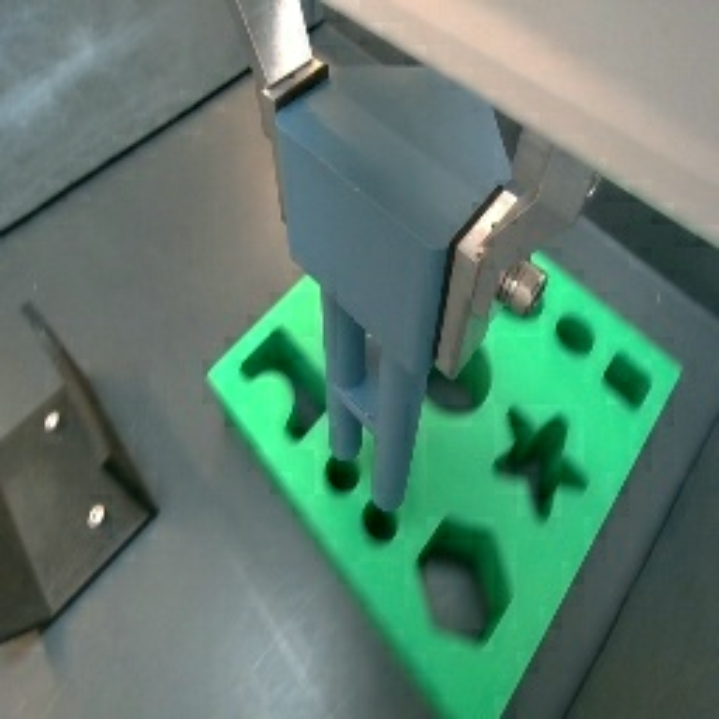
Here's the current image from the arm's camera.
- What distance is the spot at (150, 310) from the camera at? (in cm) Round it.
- 38 centimeters.
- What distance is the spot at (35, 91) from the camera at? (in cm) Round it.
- 42 centimeters.
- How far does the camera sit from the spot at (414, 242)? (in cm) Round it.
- 11 centimeters.
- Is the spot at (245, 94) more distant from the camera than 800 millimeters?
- No.
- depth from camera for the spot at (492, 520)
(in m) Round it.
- 0.25 meters.
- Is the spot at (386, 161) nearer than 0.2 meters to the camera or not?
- Yes.
